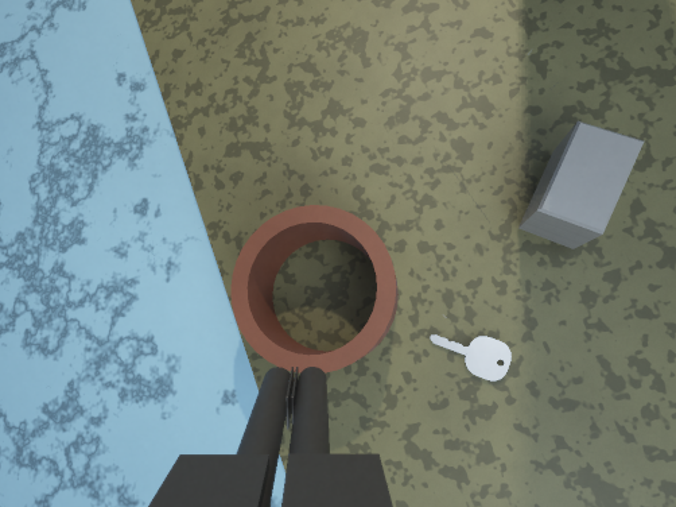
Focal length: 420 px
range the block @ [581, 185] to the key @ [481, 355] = 110 millimetres
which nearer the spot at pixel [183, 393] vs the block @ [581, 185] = the block @ [581, 185]
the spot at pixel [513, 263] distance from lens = 270 millimetres
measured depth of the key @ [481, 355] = 260 millimetres
